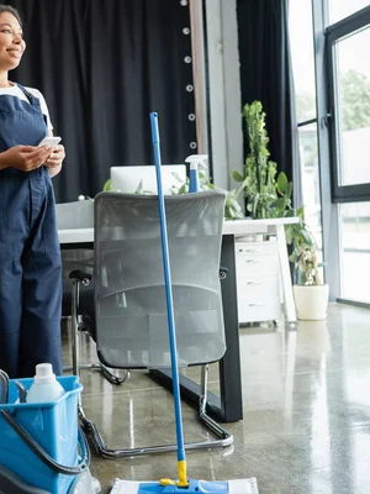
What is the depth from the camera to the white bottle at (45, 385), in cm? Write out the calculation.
Edge pixels: (45, 363), (45, 402)
Actual size across the line of sight ≈ 8.2 cm
Apparent size = 402 - 363 = 39 px
Focal length ≈ 720 px
Depth = focal length · actual size / apparent size = 720 · 8.2 / 39 = 151.4 cm
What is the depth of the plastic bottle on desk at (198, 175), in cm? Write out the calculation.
Edge pixels: (194, 154), (198, 191)
Actual size across the line of sight ≈ 13.5 cm
Apparent size = √((198 - 194)² + (191 - 154)²) = 37 px
Depth = focal length · actual size / apparent size = 720 · 13.5 / 37 = 262.7 cm
